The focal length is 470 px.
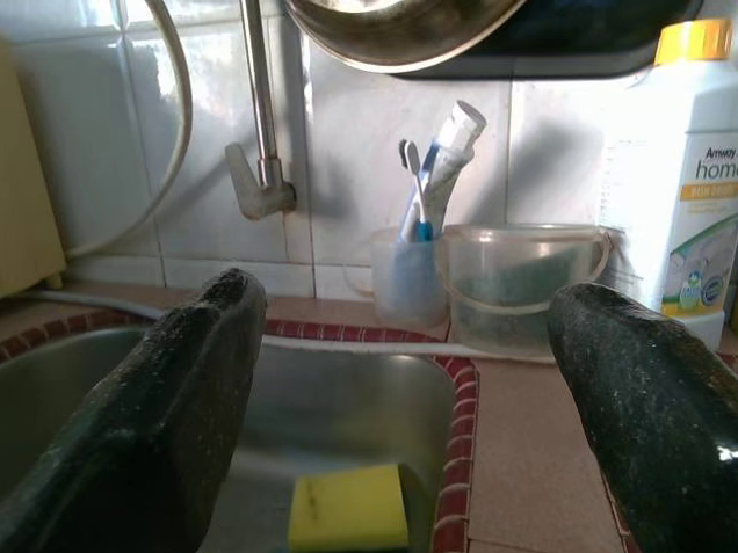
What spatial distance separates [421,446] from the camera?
387 mm

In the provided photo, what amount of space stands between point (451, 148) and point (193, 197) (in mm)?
300

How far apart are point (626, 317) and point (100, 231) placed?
1.955 feet

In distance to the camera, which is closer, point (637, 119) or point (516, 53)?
point (637, 119)

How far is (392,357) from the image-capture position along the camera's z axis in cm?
38.8

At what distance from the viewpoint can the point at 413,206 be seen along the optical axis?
0.372 meters

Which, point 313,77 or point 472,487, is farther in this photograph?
point 313,77

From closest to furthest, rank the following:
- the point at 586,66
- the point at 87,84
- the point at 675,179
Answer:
the point at 675,179, the point at 586,66, the point at 87,84

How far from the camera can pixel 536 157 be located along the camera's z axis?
1.329 feet

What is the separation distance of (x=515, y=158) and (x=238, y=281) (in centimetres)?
37.0

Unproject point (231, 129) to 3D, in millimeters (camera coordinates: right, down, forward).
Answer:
(-140, -151, 470)

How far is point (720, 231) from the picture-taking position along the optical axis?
12.18 inches

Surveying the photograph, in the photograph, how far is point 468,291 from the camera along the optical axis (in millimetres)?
341

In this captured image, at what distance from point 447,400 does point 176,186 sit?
0.366 metres

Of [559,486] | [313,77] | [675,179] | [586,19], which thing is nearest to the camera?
[559,486]

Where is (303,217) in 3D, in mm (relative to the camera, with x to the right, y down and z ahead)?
(-68, -61, 478)

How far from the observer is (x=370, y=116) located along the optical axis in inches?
16.96

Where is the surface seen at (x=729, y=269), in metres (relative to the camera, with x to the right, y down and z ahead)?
(0.254, -0.005, 0.324)

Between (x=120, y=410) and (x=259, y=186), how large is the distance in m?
0.386

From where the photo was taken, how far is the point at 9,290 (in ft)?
1.566

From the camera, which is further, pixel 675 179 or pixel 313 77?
pixel 313 77

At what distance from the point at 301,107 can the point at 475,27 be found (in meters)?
0.182

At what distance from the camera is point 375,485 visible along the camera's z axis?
40.6cm
